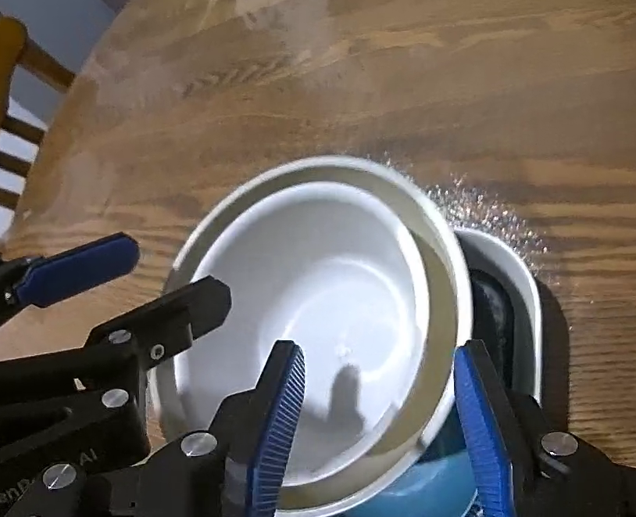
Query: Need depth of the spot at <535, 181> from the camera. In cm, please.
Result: That's 21.4 cm.
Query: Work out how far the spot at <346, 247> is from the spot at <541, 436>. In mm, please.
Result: That's roughly 133 mm.
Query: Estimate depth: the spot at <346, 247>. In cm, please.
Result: That's 20.3 cm.
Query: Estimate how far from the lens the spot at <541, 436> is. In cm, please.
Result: Roughly 7.9 cm.
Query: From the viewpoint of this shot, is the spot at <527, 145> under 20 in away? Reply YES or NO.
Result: YES
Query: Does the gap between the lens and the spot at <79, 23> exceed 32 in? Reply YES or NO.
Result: YES
